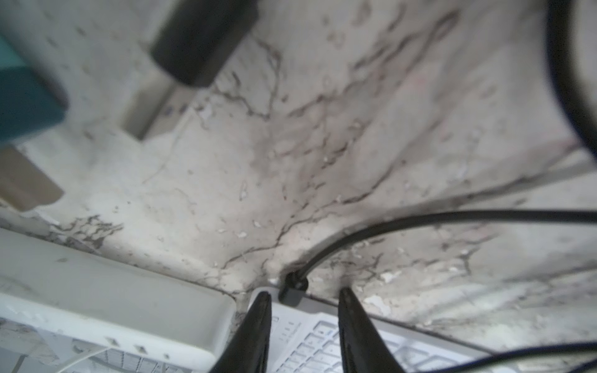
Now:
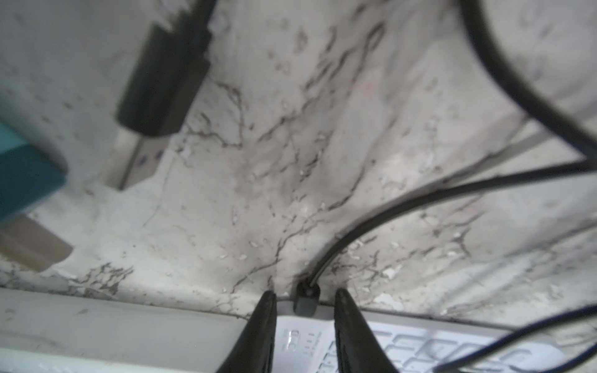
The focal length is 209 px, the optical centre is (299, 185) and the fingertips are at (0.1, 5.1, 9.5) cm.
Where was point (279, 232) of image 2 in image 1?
[287, 216]
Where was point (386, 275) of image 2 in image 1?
[382, 278]
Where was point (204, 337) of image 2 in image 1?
[187, 307]
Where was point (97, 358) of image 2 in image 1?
[73, 311]
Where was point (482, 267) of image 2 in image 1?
[478, 288]
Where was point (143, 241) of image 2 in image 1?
[139, 199]
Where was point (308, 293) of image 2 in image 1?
[297, 285]
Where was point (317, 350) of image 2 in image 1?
[293, 338]
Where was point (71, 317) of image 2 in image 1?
[48, 264]
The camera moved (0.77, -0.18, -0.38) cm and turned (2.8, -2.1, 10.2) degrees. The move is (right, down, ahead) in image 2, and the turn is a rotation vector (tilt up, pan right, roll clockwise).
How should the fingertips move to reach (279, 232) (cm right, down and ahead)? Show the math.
Match in image 1: (287, 216)
Lens distortion: small
Corrected for the turn = (287, 216) rotated by (-2.8, 2.1, -10.2) degrees = (301, 227)
Parallax in x = 301 - 279 = 22 px
Pixels from centre = 301 - 299 = 2 px
Depth = (focal length * move right - pixels from centre * move ahead) / parallax = (209 * 0.77 - 2 * (-0.38)) / 22 = (160.93 - (-0.76)) / 22 = 161.69 / 22 = 7.3 cm
Right of the camera ≈ -0.7 cm
Down from the camera ≈ 1.5 cm
From the fingertips = (right, down, depth) - fingertips = (-0.7, 1.5, 7.3) - (0.1, 5.1, 9.5) = (-0.8, -3.6, -2.2) cm
Between the fingers? no
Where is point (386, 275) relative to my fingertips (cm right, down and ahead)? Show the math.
Match in image 1: (382, 278)
Lens distortion: small
Corrected for the turn = (382, 278) rotated by (-2.8, 2.1, -10.2) degrees = (410, 275)
Parallax in x = 410 - 386 = 24 px
Pixels from centre = 410 - 299 = 111 px
Depth = (focal length * move right - pixels from centre * move ahead) / parallax = (209 * 0.77 - 111 * (-0.38)) / 24 = (160.93 - (-42.18)) / 24 = 203.11 / 24 = 8.5 cm
Right of the camera ≈ 3.5 cm
Down from the camera ≈ 3.4 cm
From the fingertips = (right, down, depth) - fingertips = (3.5, 3.4, 8.5) - (0.1, 5.1, 9.5) = (3.4, -1.7, -1.0) cm
Between the fingers? no
